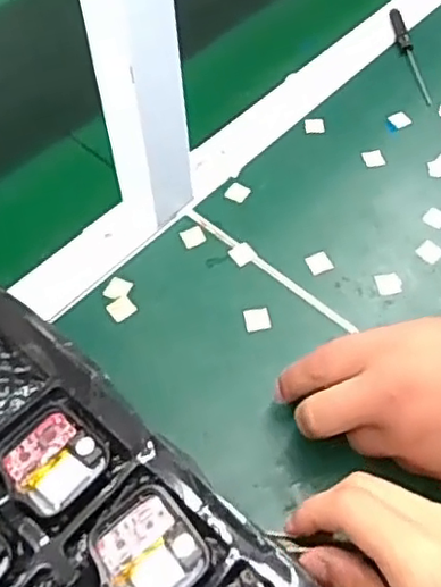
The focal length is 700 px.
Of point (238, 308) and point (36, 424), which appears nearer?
point (36, 424)

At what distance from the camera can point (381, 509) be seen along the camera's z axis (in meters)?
0.351

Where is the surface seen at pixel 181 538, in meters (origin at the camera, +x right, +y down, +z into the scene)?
(-0.014, 0.097, 0.313)

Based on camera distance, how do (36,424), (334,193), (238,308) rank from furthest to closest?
(334,193) > (238,308) > (36,424)

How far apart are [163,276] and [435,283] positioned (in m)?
0.197

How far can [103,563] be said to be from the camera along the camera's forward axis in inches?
12.12

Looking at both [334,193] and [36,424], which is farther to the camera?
[334,193]

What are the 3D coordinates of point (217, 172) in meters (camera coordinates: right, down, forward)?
(-0.002, -0.099, 0.567)

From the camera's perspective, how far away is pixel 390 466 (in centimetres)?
42.9

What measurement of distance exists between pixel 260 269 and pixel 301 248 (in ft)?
0.120

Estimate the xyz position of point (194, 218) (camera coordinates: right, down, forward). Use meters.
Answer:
(-0.019, -0.059, 0.544)

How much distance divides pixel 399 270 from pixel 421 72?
23.1cm

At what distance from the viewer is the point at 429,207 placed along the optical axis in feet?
1.790

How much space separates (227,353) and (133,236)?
0.386 feet

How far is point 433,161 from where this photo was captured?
56.9 cm

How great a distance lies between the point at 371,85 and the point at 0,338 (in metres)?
0.415

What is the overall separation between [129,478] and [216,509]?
40 millimetres

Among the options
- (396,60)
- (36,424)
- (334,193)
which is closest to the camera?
(36,424)

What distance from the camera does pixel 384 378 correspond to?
0.391 m

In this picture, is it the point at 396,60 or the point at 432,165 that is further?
the point at 396,60

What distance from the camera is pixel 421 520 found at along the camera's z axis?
34.9 centimetres

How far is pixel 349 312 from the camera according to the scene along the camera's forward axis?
1.633ft

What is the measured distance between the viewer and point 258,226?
1.772 feet
